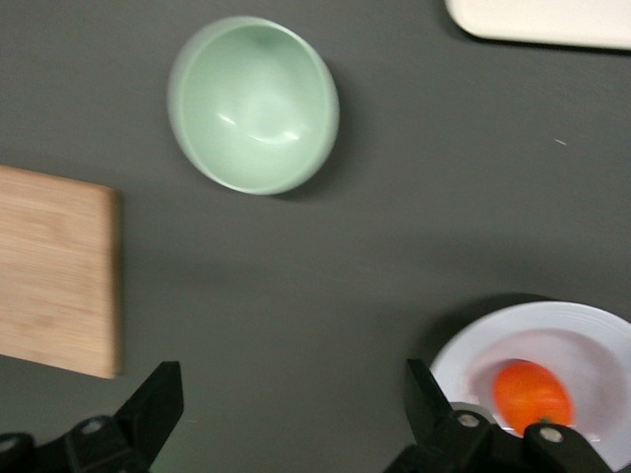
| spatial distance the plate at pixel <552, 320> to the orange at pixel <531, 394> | 2.9 inches |
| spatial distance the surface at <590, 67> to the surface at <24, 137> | 21.6 inches |
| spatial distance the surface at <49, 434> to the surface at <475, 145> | 25.6 inches |
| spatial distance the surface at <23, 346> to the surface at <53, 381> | 2.5 inches |
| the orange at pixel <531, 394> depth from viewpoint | 14.3 inches |
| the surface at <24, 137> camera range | 15.8 inches |
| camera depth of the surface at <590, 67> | 12.6 inches |
